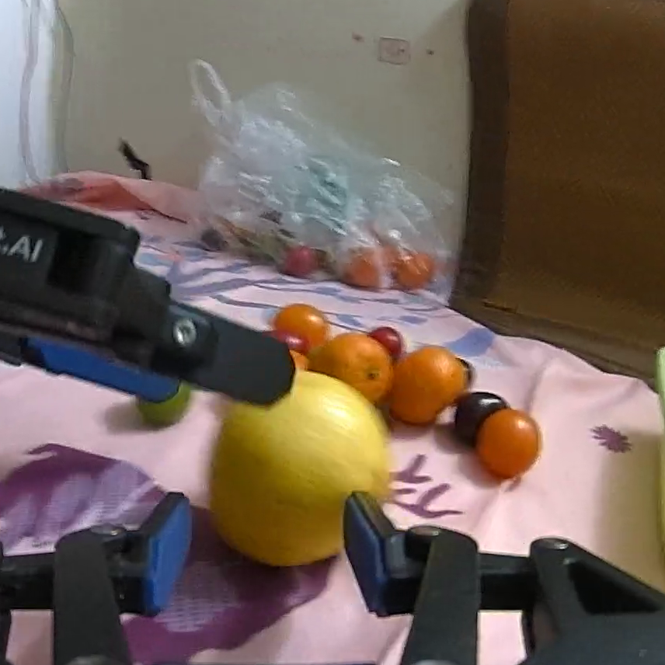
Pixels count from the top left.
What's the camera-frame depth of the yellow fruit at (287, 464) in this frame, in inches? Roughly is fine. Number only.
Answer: 6
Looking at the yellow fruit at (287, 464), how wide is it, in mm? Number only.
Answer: 54
